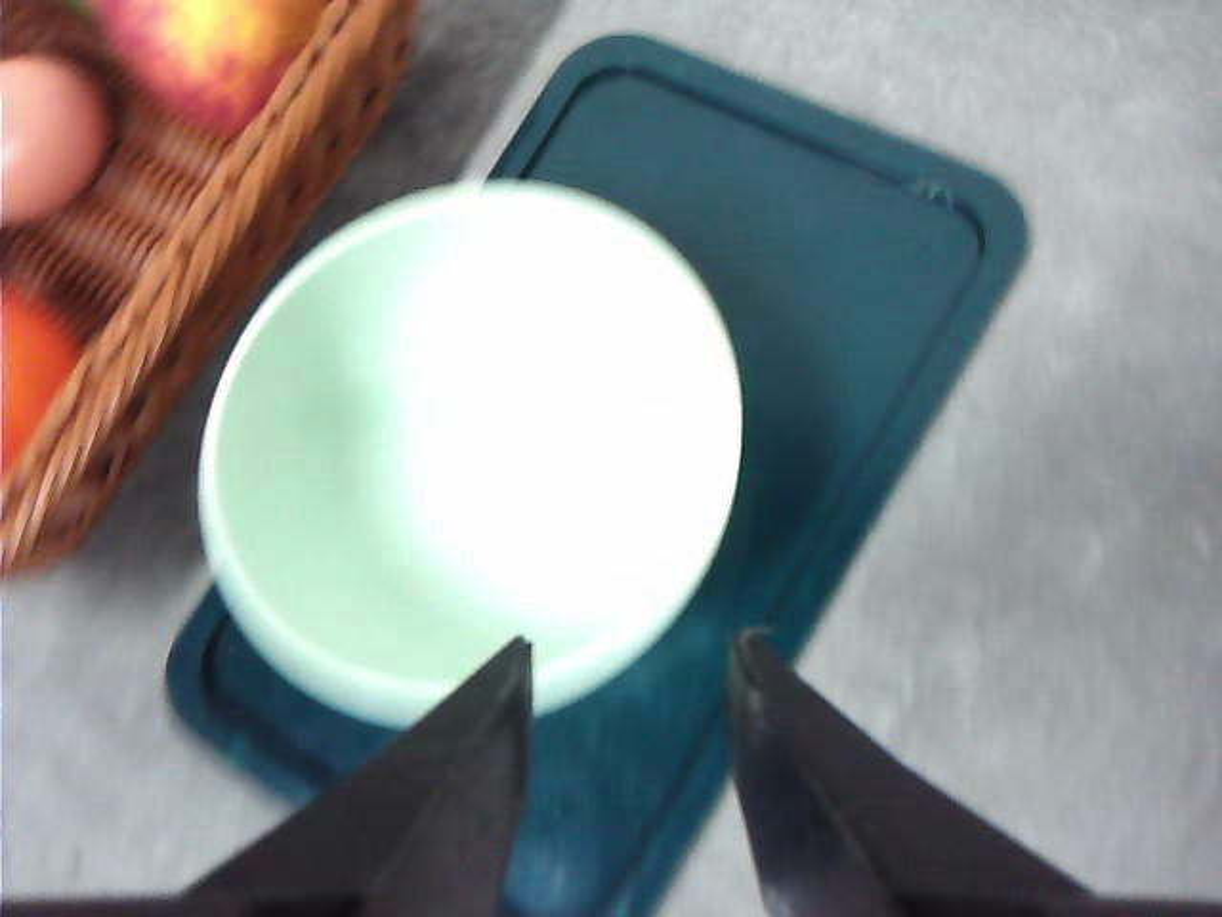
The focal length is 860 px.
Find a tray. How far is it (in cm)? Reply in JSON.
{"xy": [854, 256], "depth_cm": 26.5}
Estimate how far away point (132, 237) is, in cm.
30.5
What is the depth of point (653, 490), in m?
0.240
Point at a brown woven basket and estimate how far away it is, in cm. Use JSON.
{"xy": [121, 239], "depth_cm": 30.6}
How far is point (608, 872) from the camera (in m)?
0.232
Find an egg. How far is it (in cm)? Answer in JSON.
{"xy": [58, 119], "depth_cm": 28.4}
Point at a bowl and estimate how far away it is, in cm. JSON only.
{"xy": [472, 434], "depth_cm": 26.2}
